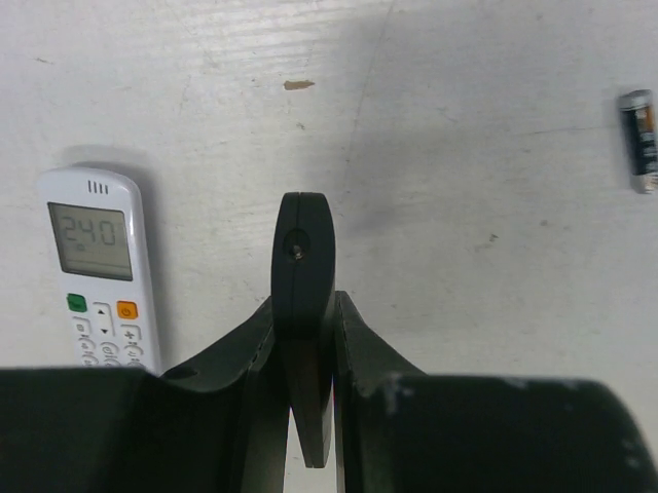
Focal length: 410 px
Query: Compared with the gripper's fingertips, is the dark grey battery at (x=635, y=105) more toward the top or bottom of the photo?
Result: Top.
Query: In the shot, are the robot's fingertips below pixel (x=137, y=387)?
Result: No.
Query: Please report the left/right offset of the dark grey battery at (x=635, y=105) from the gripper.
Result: Right by 0.127 m.
